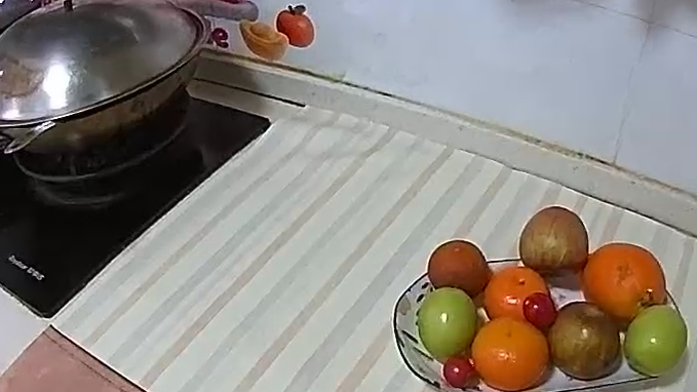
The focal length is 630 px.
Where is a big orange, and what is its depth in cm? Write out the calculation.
Position in the image: (508, 352)
Edges: (471, 354), (548, 354)
Span in pixels = 548 - 471 = 77 px
True span ≈ 6.4 cm
Distance from the camera = focal length * true span / span in pixels = 630 * 6.4 / 77 = 52.4 cm
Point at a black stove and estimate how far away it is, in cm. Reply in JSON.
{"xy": [40, 245], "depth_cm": 64.6}
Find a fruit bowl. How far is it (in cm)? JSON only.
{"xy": [405, 319], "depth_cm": 56.7}
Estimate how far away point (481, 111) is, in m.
0.750
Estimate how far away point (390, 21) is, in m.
0.719
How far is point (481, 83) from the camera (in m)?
0.724
